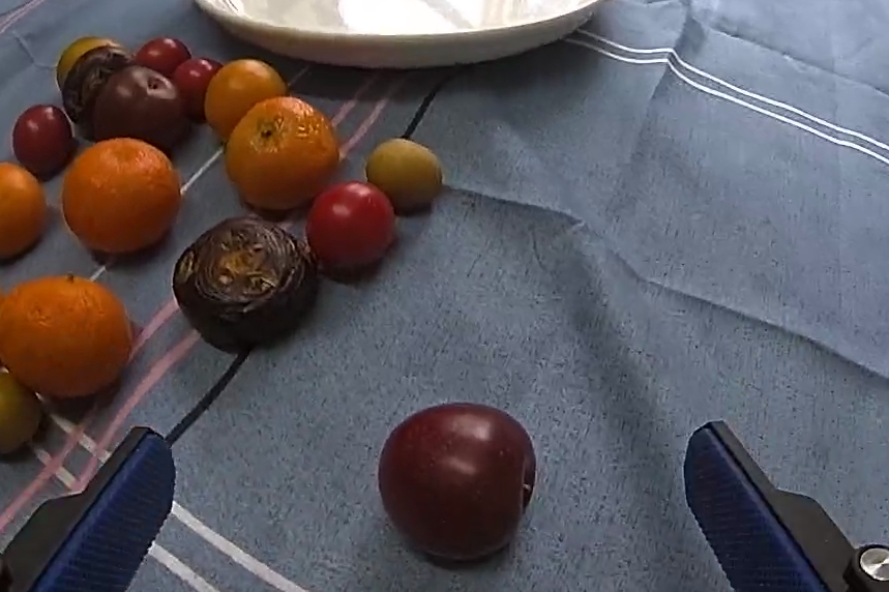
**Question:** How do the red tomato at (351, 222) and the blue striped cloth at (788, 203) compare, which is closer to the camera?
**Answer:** Closer: the red tomato

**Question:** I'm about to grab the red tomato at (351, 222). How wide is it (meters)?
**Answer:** Something like 0.029 m.

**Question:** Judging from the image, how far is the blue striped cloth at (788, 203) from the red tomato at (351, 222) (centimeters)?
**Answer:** It's about 18.6 cm.

